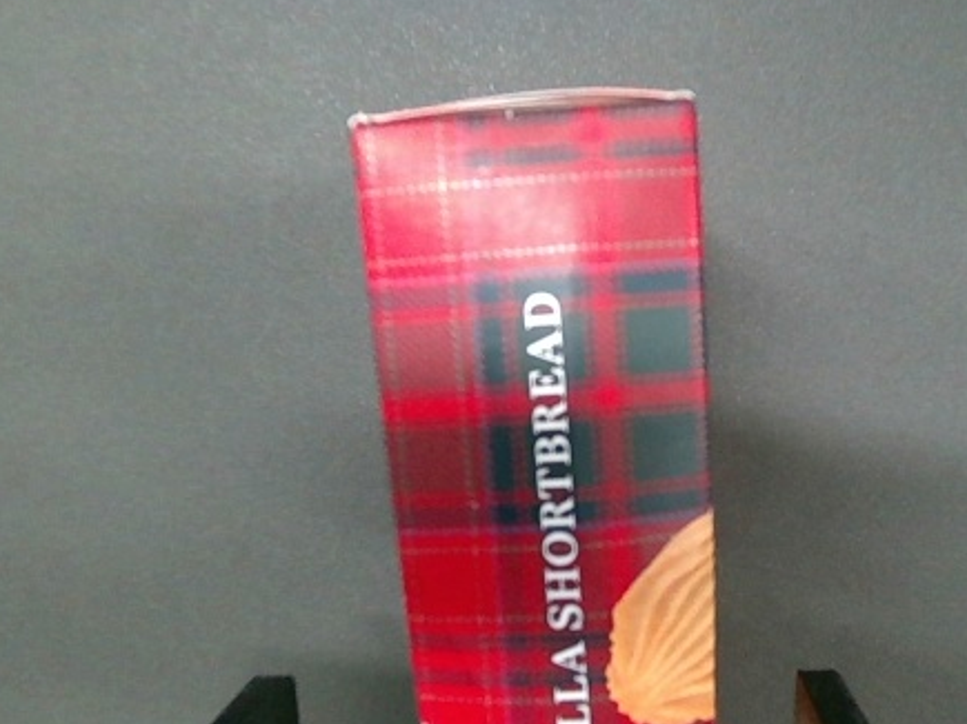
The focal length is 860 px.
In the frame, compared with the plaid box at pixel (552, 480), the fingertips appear lower.
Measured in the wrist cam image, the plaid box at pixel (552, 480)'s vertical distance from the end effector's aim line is 5 cm up.
